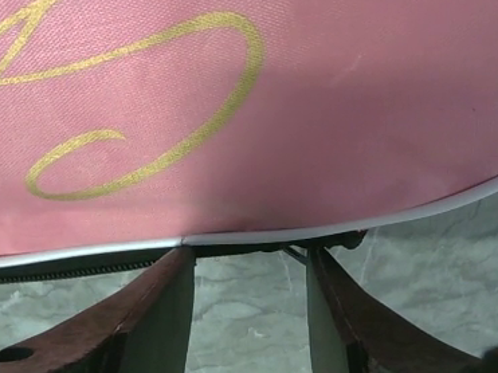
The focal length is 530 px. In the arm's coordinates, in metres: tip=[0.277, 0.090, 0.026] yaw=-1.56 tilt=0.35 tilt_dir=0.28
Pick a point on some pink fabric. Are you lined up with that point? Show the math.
Pink fabric: pixel (446, 20)
Going straight down, the gripper lands at: (247, 258)
Error right in the image ~ 0.042 m
Error up in the image ~ 0.069 m
Image right, in the arm's axes = (cos(yaw), sin(yaw)) = (cos(-1.56), sin(-1.56)) = (0.011, -1.000)
Image up, in the arm's axes = (-sin(yaw), cos(yaw)) = (1.000, 0.011)
Move = error right * image right + error up * image up = 0.042 * (0.011, -1.000) + 0.069 * (1.000, 0.011) = (0.069, -0.041) m
New position = tip + move = (0.277, 0.090) + (0.069, -0.041) = (0.346, 0.049) m
Distance to move = sqrt(0.069**2 + (-0.041)**2) = 0.080 m
Lined up (within 0.02 m)? 0.080 >= 0.02, so no
